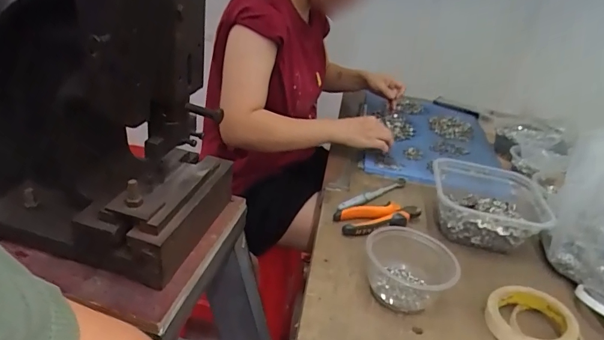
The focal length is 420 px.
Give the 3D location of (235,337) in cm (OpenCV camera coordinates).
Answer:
(-14.7, 37.1, 91.8)

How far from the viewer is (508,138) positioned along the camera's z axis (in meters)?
0.960

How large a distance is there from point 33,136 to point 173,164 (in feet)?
0.615

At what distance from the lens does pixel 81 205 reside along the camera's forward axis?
590mm

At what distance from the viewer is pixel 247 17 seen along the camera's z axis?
2.497 ft

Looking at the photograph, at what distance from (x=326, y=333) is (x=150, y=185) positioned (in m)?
0.316

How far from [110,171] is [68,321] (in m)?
0.302

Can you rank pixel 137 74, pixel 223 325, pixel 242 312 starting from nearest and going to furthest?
pixel 137 74 → pixel 242 312 → pixel 223 325

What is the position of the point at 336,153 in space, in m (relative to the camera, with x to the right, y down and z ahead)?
(0.070, -0.034, 0.844)

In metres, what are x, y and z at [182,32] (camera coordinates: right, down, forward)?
(-0.142, -0.163, 0.492)

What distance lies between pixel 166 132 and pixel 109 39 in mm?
138

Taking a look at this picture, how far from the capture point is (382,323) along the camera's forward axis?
498mm

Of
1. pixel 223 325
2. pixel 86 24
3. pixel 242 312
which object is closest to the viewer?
pixel 86 24

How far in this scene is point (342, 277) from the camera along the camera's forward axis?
556 mm

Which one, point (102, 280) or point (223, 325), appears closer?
point (102, 280)

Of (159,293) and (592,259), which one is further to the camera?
(592,259)

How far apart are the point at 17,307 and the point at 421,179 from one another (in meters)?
0.700

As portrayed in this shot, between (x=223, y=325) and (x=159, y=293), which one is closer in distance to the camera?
(x=159, y=293)

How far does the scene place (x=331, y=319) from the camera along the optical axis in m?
0.492

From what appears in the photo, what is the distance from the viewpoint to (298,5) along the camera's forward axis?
0.883m

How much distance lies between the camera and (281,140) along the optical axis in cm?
81.9

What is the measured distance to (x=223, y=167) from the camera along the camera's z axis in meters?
0.675

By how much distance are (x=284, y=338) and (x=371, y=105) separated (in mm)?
778
